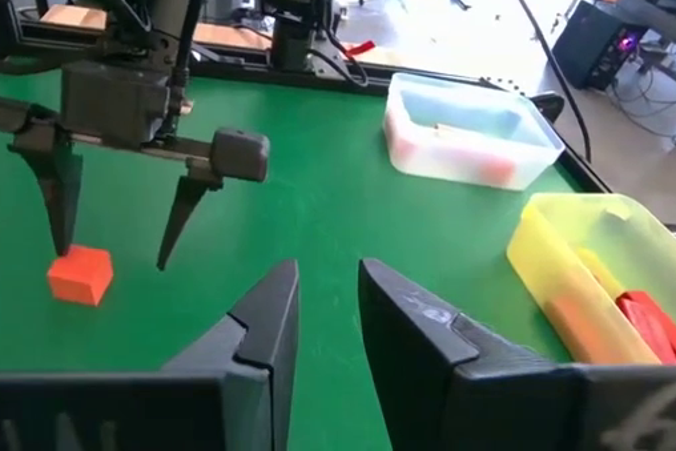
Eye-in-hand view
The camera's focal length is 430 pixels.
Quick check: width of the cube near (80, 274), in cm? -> 4 centimeters
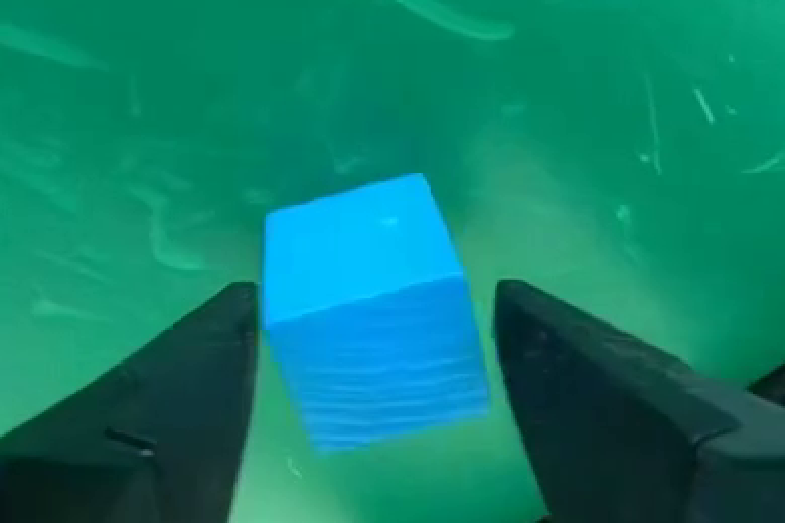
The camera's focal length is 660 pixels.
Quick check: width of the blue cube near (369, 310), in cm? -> 3 centimeters
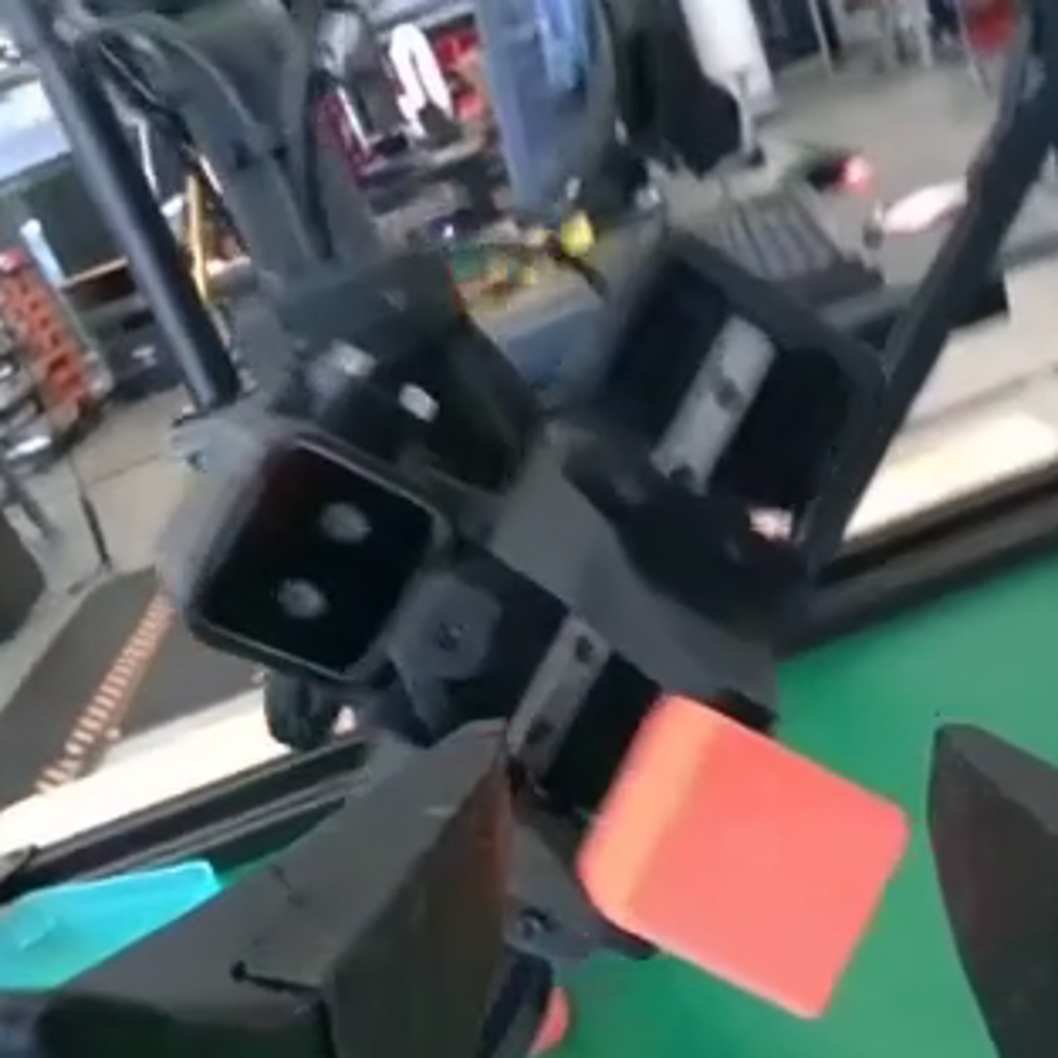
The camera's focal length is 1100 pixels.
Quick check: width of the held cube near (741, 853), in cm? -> 4 centimeters
